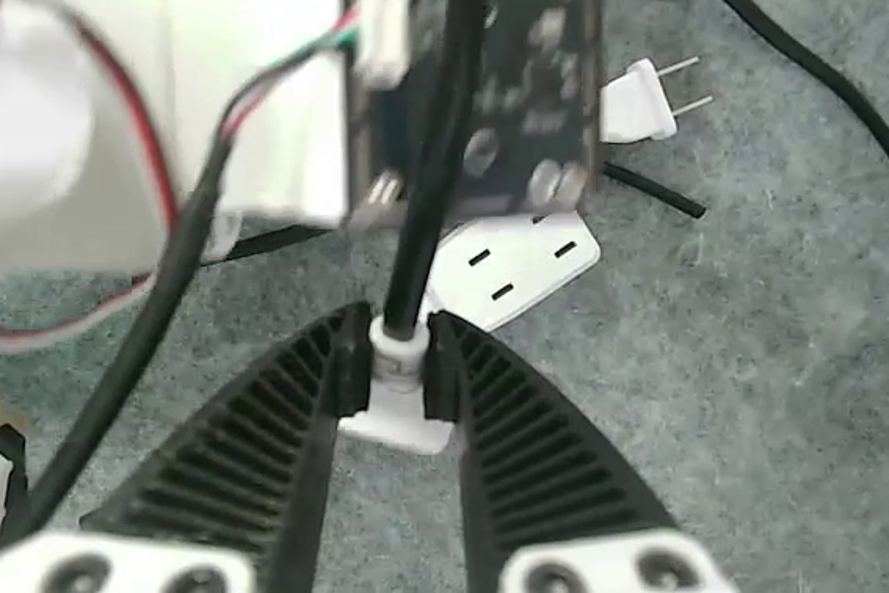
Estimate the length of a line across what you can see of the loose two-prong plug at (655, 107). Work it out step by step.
Physical size ~ 2.2 cm
Edge pixels: (653, 64), (658, 139)
Size in pixels = sqrt((658 - 653)**2 + (139 - 64)**2) = 75 px
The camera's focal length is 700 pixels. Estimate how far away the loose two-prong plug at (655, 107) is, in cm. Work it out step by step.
Distance from the camera = focal length * physical size / size in pixels = 700 * 2.2 / 75 = 20.5 cm
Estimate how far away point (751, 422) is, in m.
0.227
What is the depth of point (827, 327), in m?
0.225
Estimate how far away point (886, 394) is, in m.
0.227
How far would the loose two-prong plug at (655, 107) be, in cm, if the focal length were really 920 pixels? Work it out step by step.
Distance from the camera = focal length * physical size / size in pixels = 920 * 2.2 / 75 = 27.0 cm
